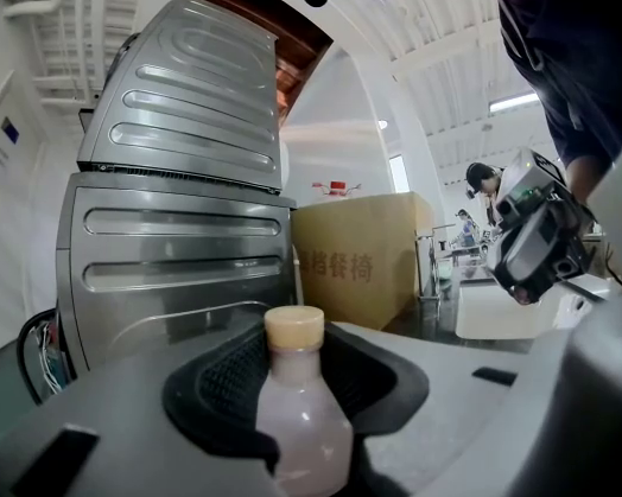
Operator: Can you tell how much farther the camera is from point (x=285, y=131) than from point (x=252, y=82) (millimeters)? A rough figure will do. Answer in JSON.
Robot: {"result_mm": 1170}
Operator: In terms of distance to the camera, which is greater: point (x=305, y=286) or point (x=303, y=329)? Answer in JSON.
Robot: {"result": "point (x=305, y=286)"}
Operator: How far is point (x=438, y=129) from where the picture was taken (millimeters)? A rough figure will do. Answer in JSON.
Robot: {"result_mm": 2467}
